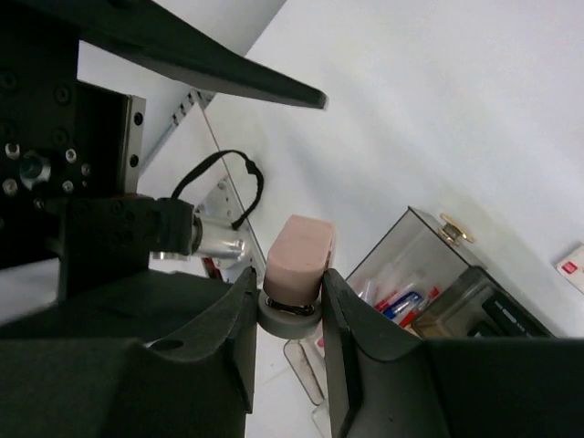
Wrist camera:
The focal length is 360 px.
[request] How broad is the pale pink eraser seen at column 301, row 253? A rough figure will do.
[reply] approximately 2cm
